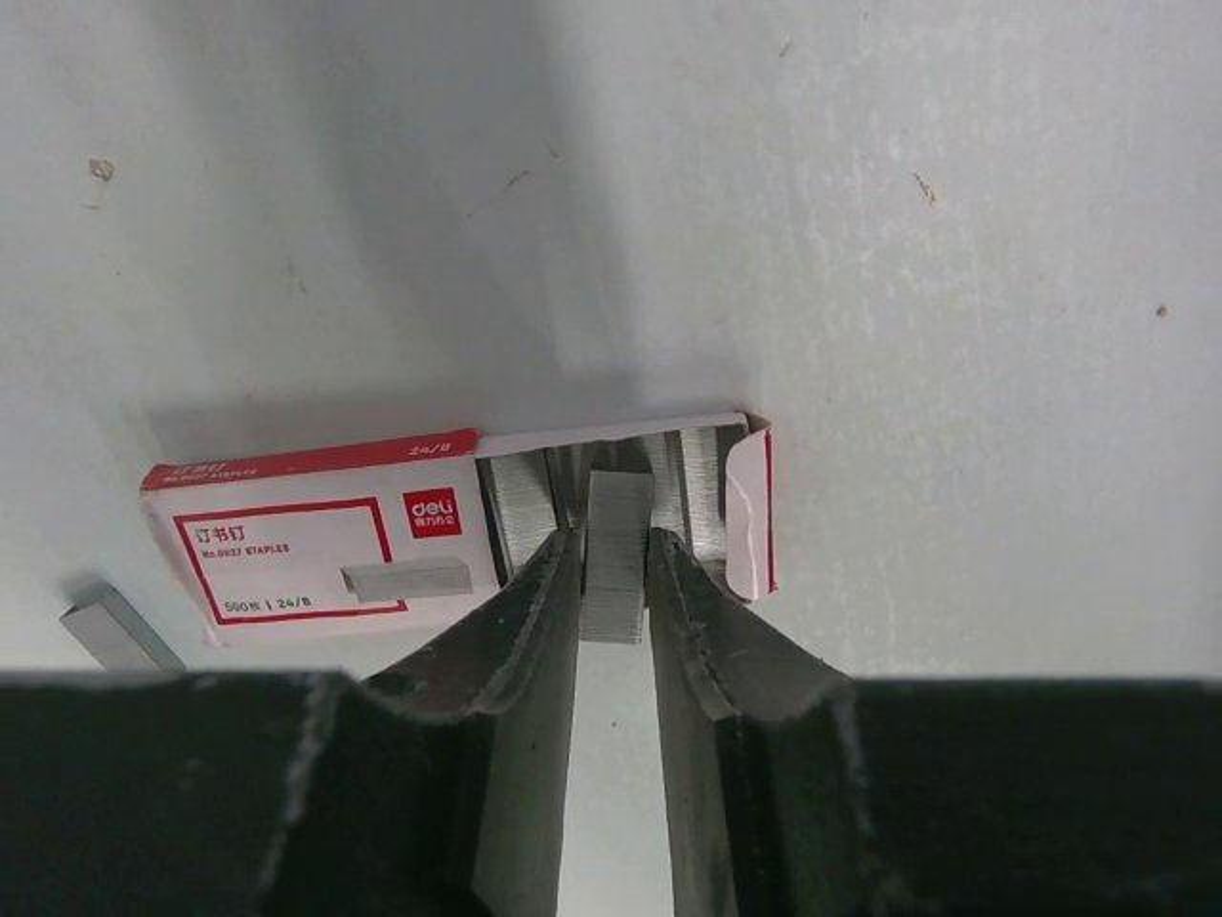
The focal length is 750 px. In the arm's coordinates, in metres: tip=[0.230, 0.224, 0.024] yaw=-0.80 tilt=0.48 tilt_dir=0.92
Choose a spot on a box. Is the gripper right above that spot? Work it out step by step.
Box: pixel (346, 539)
Going straight down, the gripper lands at: (613, 548)
Gap right in the image ≈ -0.052 m
Gap up in the image ≈ 0.003 m
Image right, in the arm's axes = (cos(yaw), sin(yaw)) = (cos(-0.80), sin(-0.80)) = (0.697, -0.717)
Image up, in the arm's axes = (-sin(yaw), cos(yaw)) = (0.717, 0.697)
Move = gap right × image right + gap up × image up = -0.052 × (0.697, -0.717) + 0.003 × (0.717, 0.697) = (-0.034, 0.039) m
New position = tip + move = (0.230, 0.224) + (-0.034, 0.039) = (0.196, 0.263) m
Length of the move = √((-0.034)² + 0.039²) = 0.052 m
Lined up (within 0.02 m)? 0.052 ≥ 0.02, so no
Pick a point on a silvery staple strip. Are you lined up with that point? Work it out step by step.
Silvery staple strip: pixel (422, 577)
Going straight down, the gripper lands at: (613, 548)
Gap right in the image ≈ -0.038 m
Gap up in the image ≈ -0.005 m
Image right, in the arm's axes = (cos(yaw), sin(yaw)) = (cos(-0.80), sin(-0.80)) = (0.697, -0.717)
Image up, in the arm's axes = (-sin(yaw), cos(yaw)) = (0.717, 0.697)
Move = gap right × image right + gap up × image up = -0.038 × (0.697, -0.717) + (-0.005) × (0.717, 0.697) = (-0.030, 0.024) m
New position = tip + move = (0.230, 0.224) + (-0.030, 0.024) = (0.200, 0.248) m
Length of the move = √((-0.030)² + 0.024²) = 0.038 m
Lined up (within 0.02 m)? 0.038 ≥ 0.02, so no
